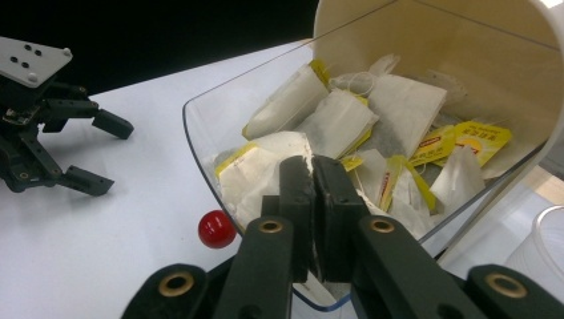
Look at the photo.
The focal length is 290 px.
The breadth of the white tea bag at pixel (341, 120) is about 37 millimeters.
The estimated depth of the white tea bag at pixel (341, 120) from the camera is 165 millimeters.
